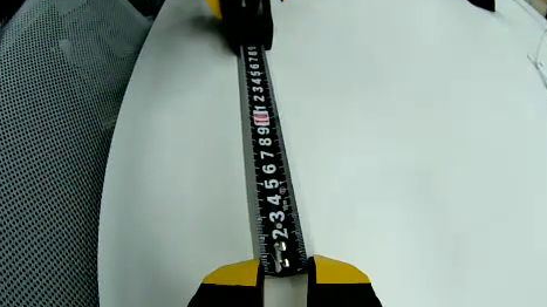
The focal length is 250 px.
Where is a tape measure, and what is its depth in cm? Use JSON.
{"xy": [281, 251], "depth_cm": 11.8}
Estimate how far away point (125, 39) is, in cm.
26.8
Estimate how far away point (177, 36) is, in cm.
25.1
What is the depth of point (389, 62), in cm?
20.4
